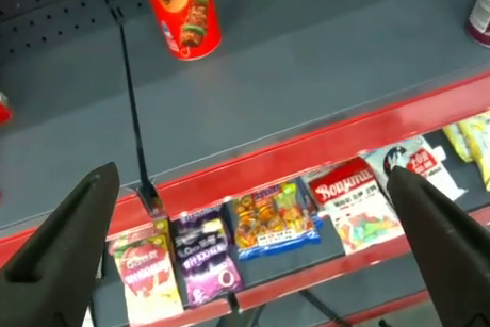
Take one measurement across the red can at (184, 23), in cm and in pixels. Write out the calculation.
True span ≈ 6.1 cm
Edges: (162, 29), (215, 15)
Span in pixels = √((215 − 162)² + (29 − 15)²) = 55 px
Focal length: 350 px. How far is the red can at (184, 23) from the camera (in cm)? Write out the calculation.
Distance = focal length × true span ÷ span in pixels = 350 × 6.1 ÷ 55 = 38.8 cm
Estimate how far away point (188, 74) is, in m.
0.39
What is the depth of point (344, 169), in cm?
70.4
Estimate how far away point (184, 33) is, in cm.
37.6
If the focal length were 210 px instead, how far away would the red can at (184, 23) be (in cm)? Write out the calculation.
Distance = focal length × true span ÷ span in pixels = 210 × 6.1 ÷ 55 = 23.3 cm
